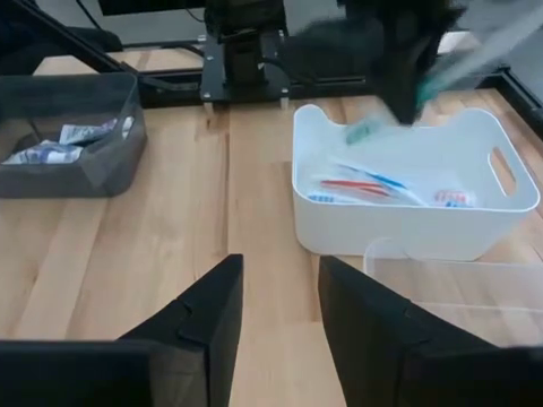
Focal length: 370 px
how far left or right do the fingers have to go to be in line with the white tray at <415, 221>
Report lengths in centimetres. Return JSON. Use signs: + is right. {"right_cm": 11.9}
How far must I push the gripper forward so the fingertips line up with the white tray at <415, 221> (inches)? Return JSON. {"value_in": 7.0}
